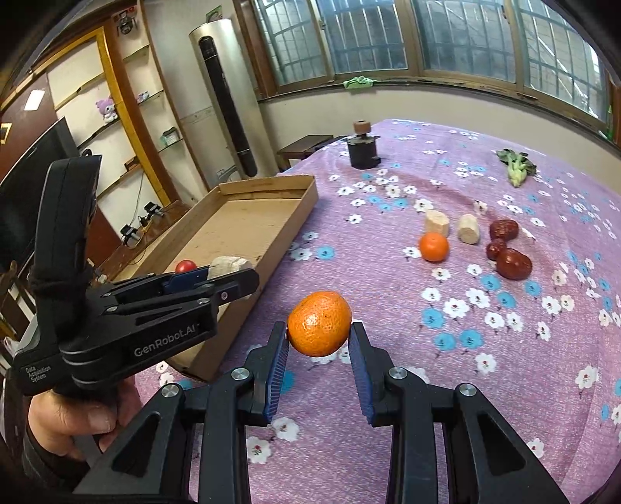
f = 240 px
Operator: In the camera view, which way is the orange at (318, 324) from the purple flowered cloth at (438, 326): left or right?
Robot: Left
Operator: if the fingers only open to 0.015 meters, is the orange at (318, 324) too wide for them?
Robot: Yes
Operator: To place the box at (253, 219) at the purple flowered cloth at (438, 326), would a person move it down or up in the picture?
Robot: Down
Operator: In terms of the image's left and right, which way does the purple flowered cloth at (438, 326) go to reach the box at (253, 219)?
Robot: Left
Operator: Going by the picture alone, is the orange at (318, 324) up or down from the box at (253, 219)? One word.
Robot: Down
